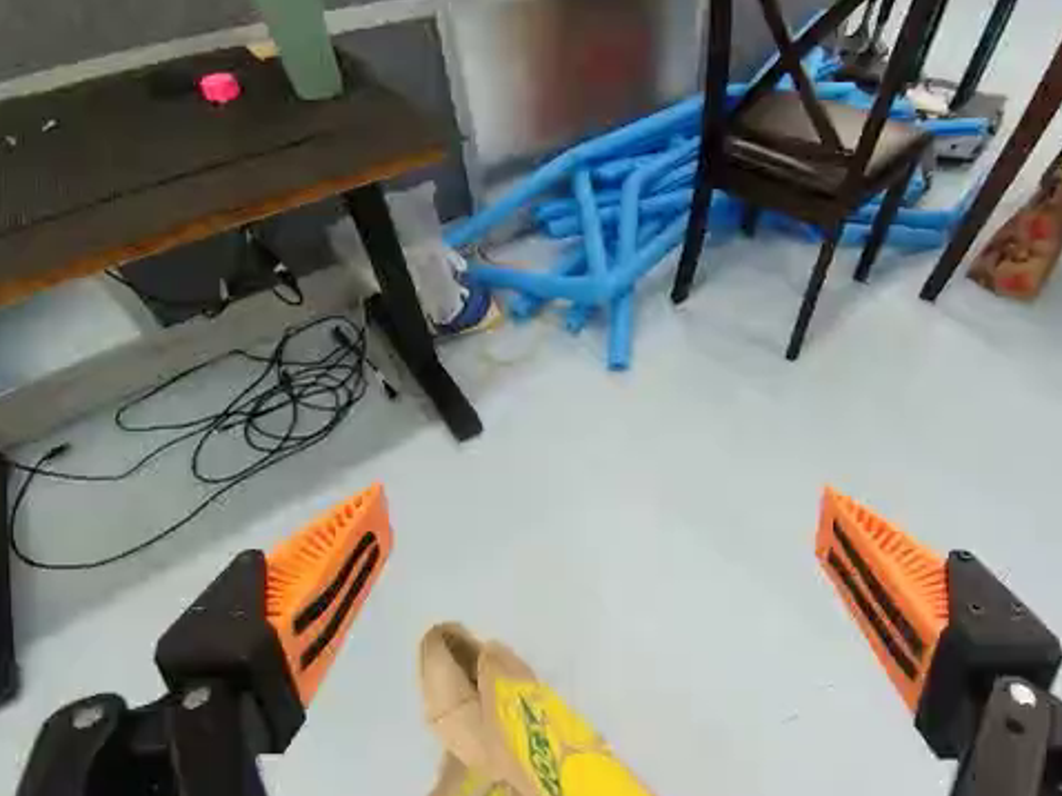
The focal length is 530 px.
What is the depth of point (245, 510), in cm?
107.3
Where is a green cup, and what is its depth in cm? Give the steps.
Location: (294, 21)
Edges: (269, 30), (323, 9)
Span in pixels = √((323 − 269)² + (30 − 9)²) = 58 px
Physical span ≈ 8.2 cm
Depth = focal length × physical span ÷ span in pixels = 530 × 8.2 ÷ 58 = 74.9 cm
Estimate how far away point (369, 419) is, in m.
1.225
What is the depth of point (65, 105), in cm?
82.2
